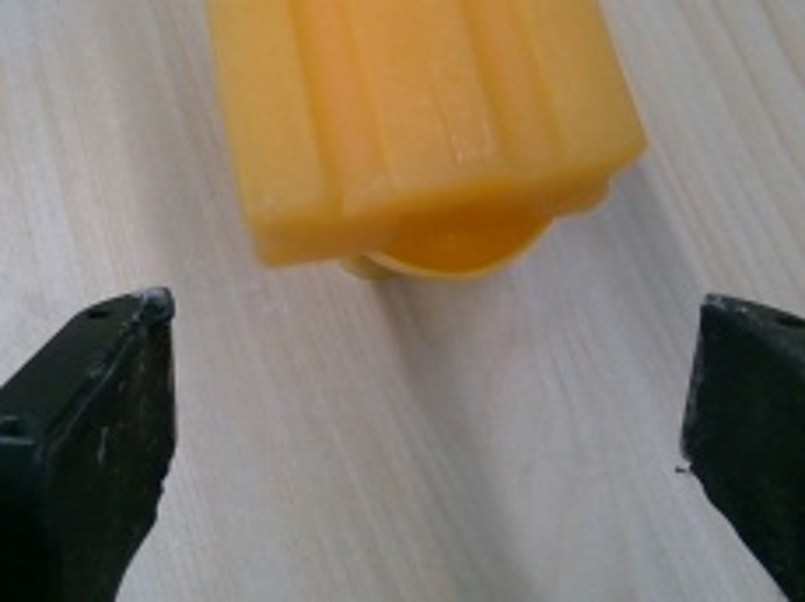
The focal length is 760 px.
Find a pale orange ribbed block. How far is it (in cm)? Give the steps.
Pixel: (432, 120)
Edges: (222, 85), (602, 25)
Span in pixels = sqrt((602 - 222)**2 + (85 - 25)**2) = 385 px
Real span ~ 7.0 cm
Distance from the camera = focal length * real span / span in pixels = 760 * 7.0 / 385 = 13.8 cm
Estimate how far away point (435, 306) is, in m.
0.211
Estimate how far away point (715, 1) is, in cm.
24.1
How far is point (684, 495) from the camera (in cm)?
19.6
